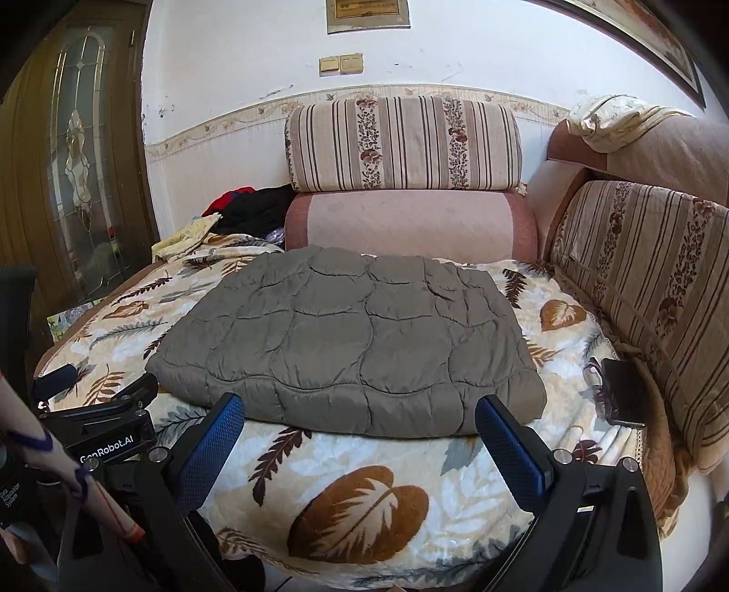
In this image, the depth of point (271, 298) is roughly 15 inches.
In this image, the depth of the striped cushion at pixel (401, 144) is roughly 29 inches.
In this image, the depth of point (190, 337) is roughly 14 inches.
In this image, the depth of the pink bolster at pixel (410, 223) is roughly 31 inches.
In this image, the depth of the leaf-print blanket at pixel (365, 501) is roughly 10 inches.
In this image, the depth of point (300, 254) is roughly 18 inches.
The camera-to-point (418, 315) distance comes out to 14 inches.
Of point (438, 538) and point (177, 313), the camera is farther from point (177, 313).
